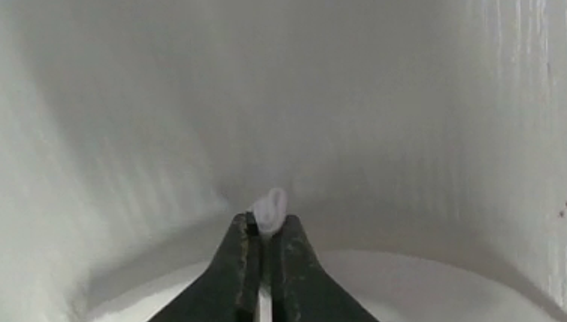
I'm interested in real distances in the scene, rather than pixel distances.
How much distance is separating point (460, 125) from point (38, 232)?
10.5cm

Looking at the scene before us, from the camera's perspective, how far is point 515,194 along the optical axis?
0.155 metres

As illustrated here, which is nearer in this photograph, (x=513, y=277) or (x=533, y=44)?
(x=533, y=44)

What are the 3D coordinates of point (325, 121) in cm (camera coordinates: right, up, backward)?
(0.9, 0.9, -14.3)

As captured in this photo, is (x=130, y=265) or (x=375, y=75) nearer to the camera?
(x=375, y=75)

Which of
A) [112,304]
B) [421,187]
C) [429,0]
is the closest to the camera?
[429,0]

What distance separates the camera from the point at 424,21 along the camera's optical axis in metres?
0.130

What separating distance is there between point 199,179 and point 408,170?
48 millimetres

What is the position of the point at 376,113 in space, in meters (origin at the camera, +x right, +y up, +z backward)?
(0.020, 0.010, -0.142)

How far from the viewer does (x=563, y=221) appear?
159mm

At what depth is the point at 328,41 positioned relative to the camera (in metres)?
0.133

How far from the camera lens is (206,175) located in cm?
15.1

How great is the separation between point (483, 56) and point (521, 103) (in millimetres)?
15

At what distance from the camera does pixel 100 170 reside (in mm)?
151

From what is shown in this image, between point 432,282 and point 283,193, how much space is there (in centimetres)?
4.7

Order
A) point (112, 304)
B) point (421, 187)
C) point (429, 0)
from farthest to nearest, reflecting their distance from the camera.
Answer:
1. point (112, 304)
2. point (421, 187)
3. point (429, 0)

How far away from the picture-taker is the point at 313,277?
0.102 metres

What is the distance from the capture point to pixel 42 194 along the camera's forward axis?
0.155 m

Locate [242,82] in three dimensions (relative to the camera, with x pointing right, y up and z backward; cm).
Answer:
(-0.9, 1.7, -13.8)

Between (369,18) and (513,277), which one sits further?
(513,277)

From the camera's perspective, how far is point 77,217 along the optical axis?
6.25 inches

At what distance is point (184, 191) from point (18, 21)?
0.173 ft

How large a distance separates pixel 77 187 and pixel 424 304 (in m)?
0.093
